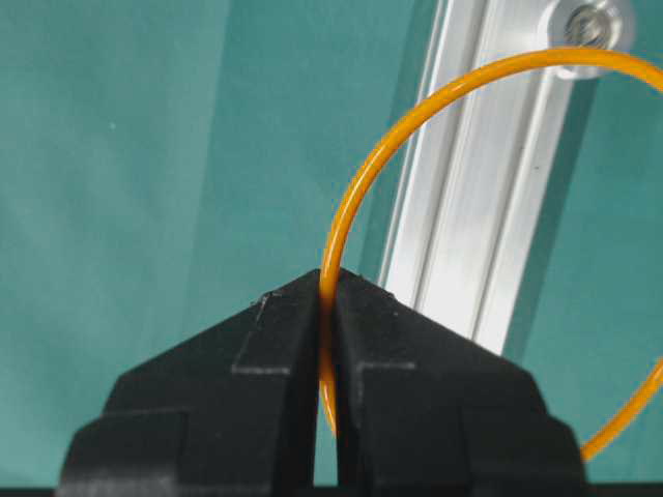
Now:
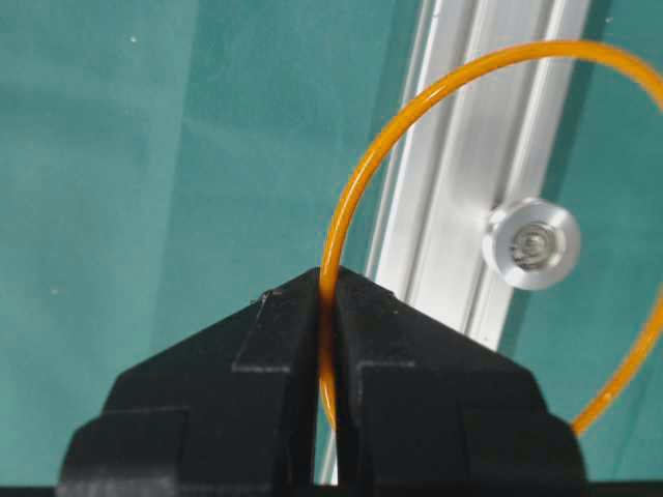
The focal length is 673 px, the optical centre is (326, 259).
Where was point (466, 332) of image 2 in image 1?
[517, 160]
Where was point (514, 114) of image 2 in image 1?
out of view
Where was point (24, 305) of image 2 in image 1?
[81, 135]
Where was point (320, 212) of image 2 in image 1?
[370, 43]
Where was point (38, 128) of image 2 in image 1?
out of view
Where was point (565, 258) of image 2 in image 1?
[621, 38]
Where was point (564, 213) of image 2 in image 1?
out of view
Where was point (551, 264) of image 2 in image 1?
[607, 45]
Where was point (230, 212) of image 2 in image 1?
[282, 42]
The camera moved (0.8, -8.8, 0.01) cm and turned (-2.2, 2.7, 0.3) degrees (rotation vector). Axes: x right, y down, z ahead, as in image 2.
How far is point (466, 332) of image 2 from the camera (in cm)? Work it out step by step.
In image 1: (517, 160)
Lens distortion: small
Corrected for the turn = (517, 160) rotated by (2.2, -2.7, -0.3) degrees = (484, 134)
Disparity in y = 134 - 332 = -198 px
Pixels from centre = 134 - 259 = -125 px
Depth = (focal length * move down - pixels from centre * move ahead) / disparity = (673 * (-8.8) - (-125) * 0.01) / (-198) = (-5922.4 - (-1.25)) / (-198) = -5921.15 / (-198) = 29.9 cm
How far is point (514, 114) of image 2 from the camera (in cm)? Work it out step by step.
In image 1: out of view, so can't triangulate
Depth ≈ 26.9 cm
